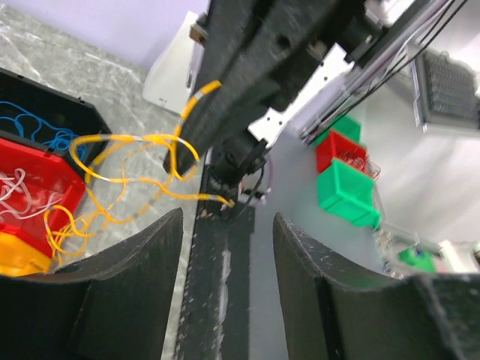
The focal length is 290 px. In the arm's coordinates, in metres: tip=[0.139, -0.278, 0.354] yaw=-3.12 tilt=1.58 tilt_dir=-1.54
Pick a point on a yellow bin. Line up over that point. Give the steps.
Yellow bin: pixel (20, 260)
Spot straight below the gripper: (114, 342)
Gap right in the image ~ -0.133 m
Gap up in the image ~ 0.063 m
Image right, in the arm's axes = (cos(yaw), sin(yaw)) = (cos(-3.12), sin(-3.12)) = (-1.000, -0.022)
Image up, in the arm's axes = (-sin(yaw), cos(yaw)) = (0.022, -1.000)
Move = gap right * image right + gap up * image up = -0.133 * (-1.000, -0.022) + 0.063 * (0.022, -1.000) = (0.134, -0.060) m
New position = tip + move = (0.139, -0.278) + (0.134, -0.060) = (0.273, -0.338) m
Distance to move = sqrt(0.134**2 + (-0.060)**2) = 0.147 m
Lined up before the move (within 0.02 m)? 0.147 >= 0.02, so no
